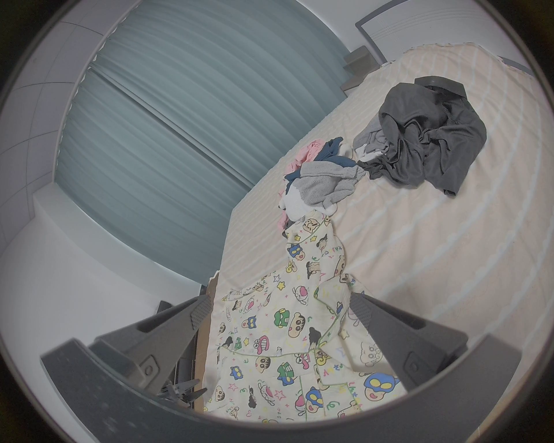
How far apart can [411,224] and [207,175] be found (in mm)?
1483

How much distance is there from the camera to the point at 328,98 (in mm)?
1122

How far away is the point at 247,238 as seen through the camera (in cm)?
75.2

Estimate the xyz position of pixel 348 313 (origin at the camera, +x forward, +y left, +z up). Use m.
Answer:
(0.222, -0.127, -0.162)

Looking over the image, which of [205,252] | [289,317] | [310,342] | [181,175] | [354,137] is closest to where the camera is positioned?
[310,342]

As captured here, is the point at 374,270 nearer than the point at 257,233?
Yes

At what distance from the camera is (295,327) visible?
279 millimetres

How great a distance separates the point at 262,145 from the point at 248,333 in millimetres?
1353

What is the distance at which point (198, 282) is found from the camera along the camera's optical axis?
1.97m

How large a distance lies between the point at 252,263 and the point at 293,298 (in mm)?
279

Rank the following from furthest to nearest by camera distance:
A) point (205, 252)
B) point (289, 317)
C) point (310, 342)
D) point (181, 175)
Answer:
point (205, 252) > point (181, 175) > point (289, 317) > point (310, 342)

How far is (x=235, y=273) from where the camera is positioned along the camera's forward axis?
0.65m

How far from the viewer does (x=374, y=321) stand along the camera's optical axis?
6.2 centimetres

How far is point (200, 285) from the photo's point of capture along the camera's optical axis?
78.01 inches

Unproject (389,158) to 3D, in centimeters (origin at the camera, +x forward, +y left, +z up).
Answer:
(28.0, -26.1, 14.7)

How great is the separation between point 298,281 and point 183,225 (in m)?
1.61

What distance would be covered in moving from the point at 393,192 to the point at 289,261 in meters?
0.32

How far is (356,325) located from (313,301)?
9.9 centimetres

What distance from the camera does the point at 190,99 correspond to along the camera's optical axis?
92.2 centimetres

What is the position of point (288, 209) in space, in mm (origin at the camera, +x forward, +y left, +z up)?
(457, -36, 37)

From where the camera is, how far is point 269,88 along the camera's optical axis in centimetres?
101.5

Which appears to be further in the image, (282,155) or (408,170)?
(282,155)

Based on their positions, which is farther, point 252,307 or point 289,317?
point 252,307
